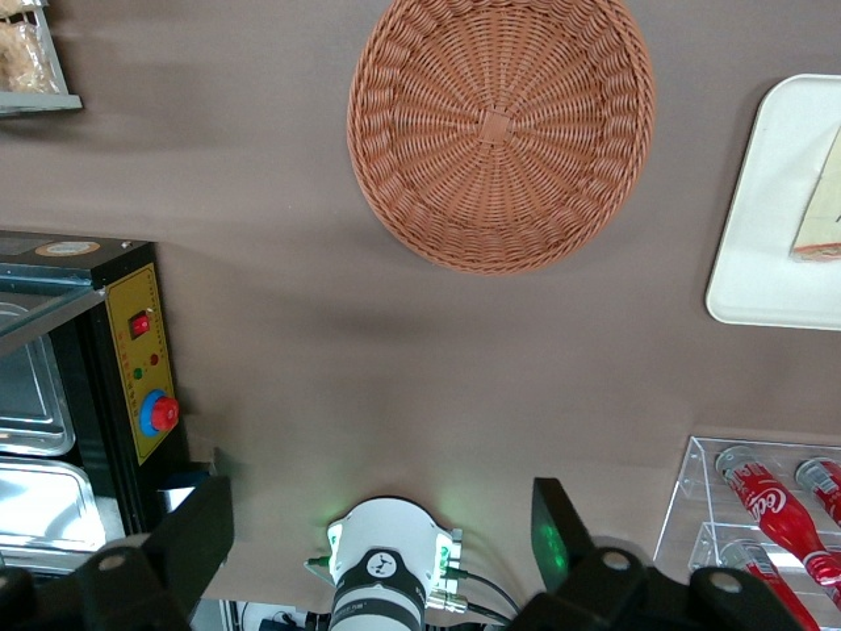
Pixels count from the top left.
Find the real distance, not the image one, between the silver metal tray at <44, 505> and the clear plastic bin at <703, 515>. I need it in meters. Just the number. 0.882
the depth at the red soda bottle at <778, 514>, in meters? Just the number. 0.566
